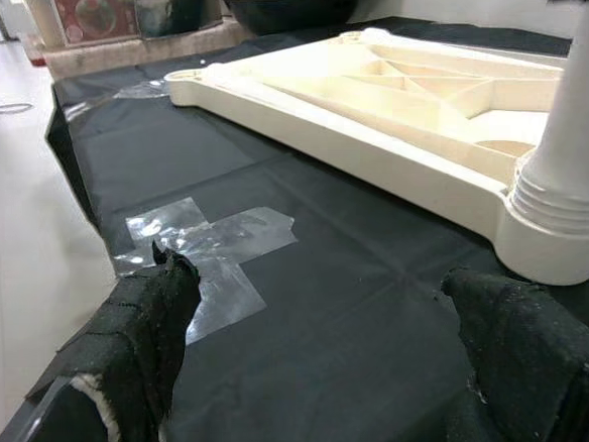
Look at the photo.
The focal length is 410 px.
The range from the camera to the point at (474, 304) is 9.1 centimetres.
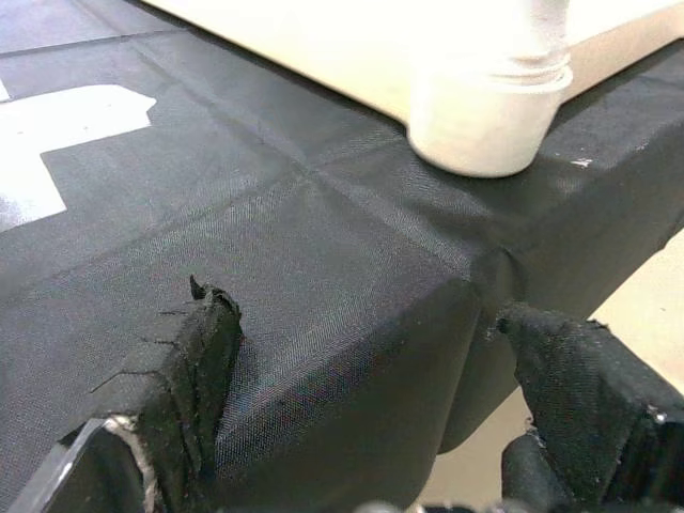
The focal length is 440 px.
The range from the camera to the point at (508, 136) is 15.7 centimetres.
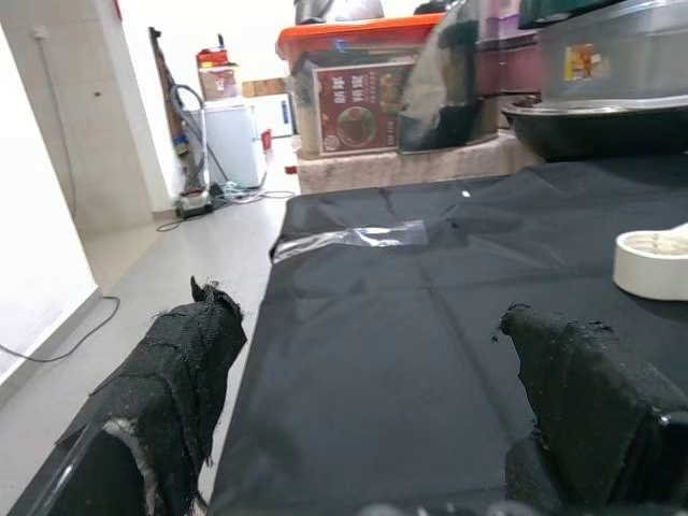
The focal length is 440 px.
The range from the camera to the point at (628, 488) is 6.5 centimetres.
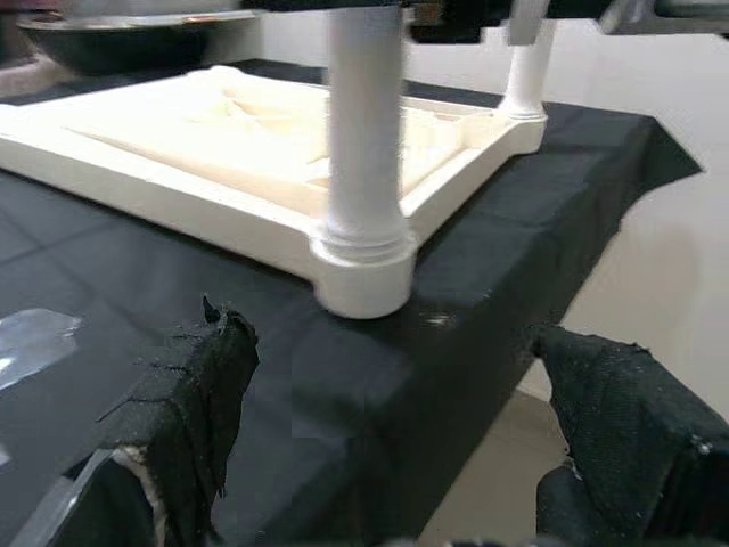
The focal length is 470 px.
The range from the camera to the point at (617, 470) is 7.4 centimetres.
